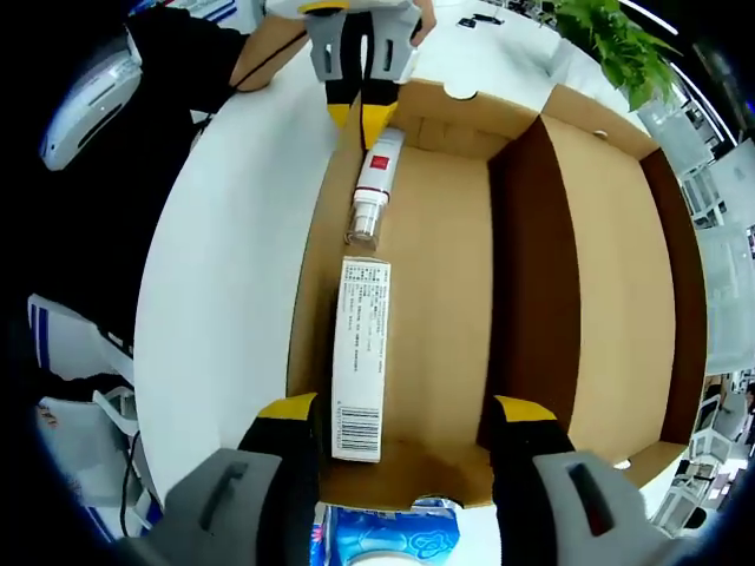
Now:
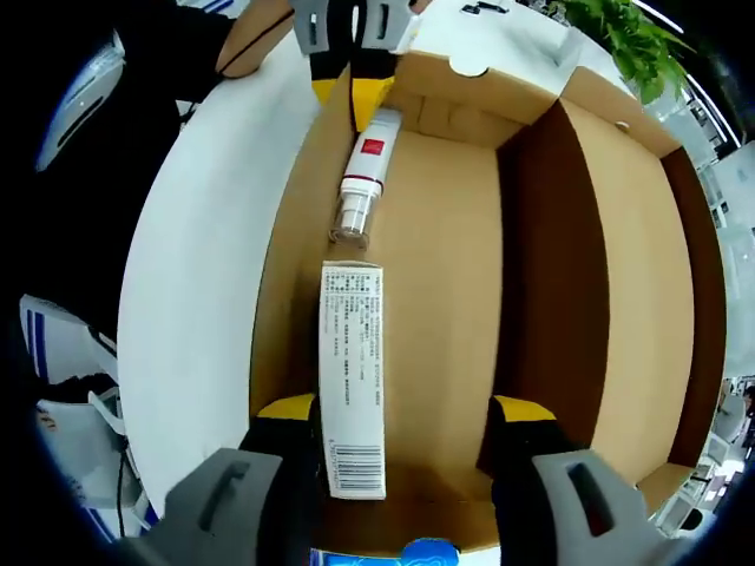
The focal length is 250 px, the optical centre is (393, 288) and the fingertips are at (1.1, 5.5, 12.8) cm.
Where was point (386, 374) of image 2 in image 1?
[389, 347]
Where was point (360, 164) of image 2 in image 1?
[369, 177]
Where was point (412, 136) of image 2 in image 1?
[413, 151]
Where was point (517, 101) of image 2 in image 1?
[503, 120]
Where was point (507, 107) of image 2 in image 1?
[495, 125]
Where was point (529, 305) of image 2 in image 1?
[516, 300]
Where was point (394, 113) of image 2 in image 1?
[398, 132]
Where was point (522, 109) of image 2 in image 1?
[507, 125]
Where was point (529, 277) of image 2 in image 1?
[516, 274]
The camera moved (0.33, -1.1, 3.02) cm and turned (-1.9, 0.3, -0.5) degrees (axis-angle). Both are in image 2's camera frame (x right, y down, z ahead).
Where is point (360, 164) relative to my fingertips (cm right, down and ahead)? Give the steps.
Match in image 1: (369, 177)
Lens distortion: small
Without the rotation = (369, 177) rotated by (1.9, -0.3, 0.5) degrees = (368, 167)
Disparity in x = 368 - 360 = 8 px, too small to triangulate
Estimated depth ≈ 15.7 cm
Right of the camera ≈ -2.3 cm
Down from the camera ≈ -8.6 cm
From the fingertips = (right, down, depth) - fingertips = (-2.3, -8.6, 15.7) - (1.1, 5.5, 12.8) = (-3.4, -14.1, 2.9) cm
If I closed now, would that point be between the fingertips? no
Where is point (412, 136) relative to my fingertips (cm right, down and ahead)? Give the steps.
Match in image 1: (413, 151)
Lens distortion: too large to triangulate
Estimated depth ≈ 20.0 cm
Right of the camera ≈ 1.7 cm
Down from the camera ≈ -14.1 cm
From the fingertips = (right, down, depth) - fingertips = (1.7, -14.1, 20.0) - (1.1, 5.5, 12.8) = (0.6, -19.6, 7.2) cm
If I closed now, would that point be between the fingertips? no
